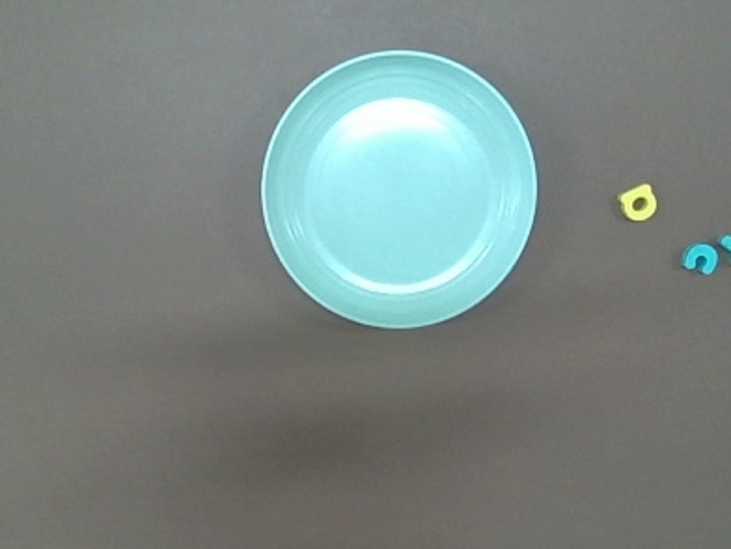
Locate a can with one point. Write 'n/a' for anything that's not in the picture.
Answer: n/a
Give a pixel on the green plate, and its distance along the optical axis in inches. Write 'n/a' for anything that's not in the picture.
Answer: (x=398, y=191), 21.4 inches
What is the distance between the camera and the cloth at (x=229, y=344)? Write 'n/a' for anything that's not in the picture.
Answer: n/a
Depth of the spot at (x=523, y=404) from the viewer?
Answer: Approximately 22.7 inches.
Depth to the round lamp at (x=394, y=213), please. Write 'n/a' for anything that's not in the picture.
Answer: n/a
